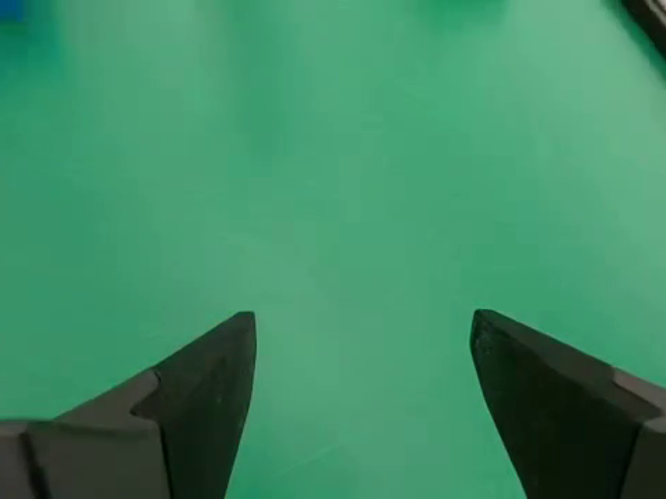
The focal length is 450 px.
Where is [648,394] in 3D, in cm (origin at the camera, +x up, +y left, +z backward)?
(-2.1, -4.6, -6.6)

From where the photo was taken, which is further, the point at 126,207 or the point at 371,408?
the point at 126,207

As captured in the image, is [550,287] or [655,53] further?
[655,53]

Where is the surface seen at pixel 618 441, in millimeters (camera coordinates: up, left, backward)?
(-26, -39, -62)

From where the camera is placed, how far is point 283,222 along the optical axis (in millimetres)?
300

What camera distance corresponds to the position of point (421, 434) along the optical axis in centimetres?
25.7

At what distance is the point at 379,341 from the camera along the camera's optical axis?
276mm

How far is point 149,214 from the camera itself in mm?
288

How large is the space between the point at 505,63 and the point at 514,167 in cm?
11.1

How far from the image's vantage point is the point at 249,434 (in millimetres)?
243

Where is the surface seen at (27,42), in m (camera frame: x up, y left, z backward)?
(0.158, 0.233, -0.330)

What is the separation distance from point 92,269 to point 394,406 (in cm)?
20.0

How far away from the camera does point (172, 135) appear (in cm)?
31.5

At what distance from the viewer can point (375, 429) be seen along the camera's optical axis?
0.254 m

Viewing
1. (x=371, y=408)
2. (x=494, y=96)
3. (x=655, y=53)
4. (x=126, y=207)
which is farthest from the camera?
(x=655, y=53)

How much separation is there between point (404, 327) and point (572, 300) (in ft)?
0.398

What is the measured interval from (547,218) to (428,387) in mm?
159

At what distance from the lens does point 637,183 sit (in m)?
0.359

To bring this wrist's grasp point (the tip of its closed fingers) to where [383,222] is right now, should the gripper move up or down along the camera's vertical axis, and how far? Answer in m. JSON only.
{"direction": "up", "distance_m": 0.038}

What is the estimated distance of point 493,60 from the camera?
1.291 feet

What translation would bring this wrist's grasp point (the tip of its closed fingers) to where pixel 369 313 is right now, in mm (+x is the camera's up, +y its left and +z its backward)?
(-21, -16, -173)

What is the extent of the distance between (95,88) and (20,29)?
0.274 ft

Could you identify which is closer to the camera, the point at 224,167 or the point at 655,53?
the point at 224,167

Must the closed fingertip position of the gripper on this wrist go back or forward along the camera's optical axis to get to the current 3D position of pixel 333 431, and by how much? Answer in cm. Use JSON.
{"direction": "forward", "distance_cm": 14.1}

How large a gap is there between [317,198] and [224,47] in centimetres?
15.5

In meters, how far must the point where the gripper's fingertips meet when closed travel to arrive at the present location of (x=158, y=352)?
0.184

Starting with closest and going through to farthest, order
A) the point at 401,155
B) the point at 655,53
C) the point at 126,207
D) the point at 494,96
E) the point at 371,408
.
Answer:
the point at 371,408, the point at 126,207, the point at 401,155, the point at 494,96, the point at 655,53
